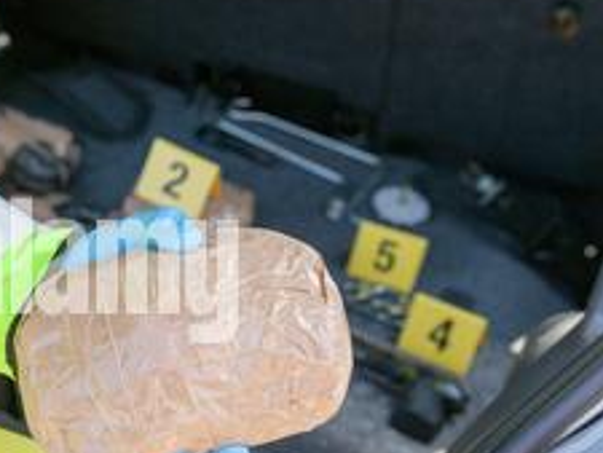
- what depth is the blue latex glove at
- 1102 millimetres or so.
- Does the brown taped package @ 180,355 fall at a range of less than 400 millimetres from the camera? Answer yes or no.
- No.
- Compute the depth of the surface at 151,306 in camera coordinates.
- The camera is 1085 millimetres from the surface at 151,306.
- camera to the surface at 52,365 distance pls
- It's roughly 1106 millimetres from the lens.
